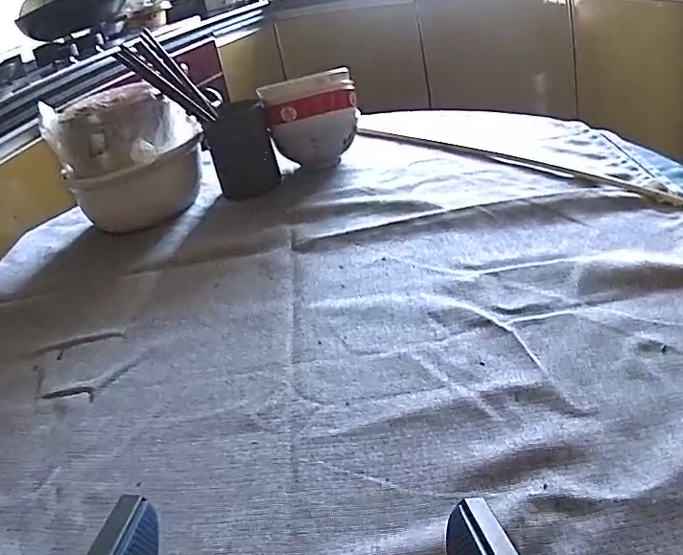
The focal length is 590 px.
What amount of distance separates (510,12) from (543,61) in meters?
0.160

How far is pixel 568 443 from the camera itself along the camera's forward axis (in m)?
0.299

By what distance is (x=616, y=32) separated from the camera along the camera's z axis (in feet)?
4.544

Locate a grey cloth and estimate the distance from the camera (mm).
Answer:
(335, 346), 411 mm

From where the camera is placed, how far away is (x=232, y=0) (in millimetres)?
1779

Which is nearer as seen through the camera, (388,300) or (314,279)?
(388,300)

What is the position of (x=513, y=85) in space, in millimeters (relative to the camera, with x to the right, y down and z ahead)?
(483, -544, 1551)

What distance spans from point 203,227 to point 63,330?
0.196 m

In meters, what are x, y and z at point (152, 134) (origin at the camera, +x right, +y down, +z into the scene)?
(-0.209, -0.164, 0.627)

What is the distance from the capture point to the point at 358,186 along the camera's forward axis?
649 mm

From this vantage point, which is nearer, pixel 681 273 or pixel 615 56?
pixel 681 273

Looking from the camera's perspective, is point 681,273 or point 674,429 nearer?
point 674,429

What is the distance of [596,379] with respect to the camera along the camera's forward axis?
339 millimetres

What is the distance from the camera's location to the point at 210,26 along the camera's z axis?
135.0cm

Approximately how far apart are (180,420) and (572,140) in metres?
0.575

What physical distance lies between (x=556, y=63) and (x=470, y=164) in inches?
41.13

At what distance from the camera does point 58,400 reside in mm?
408

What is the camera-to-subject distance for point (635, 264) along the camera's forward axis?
432 mm

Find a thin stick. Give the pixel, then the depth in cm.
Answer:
(535, 164), 63.3 cm
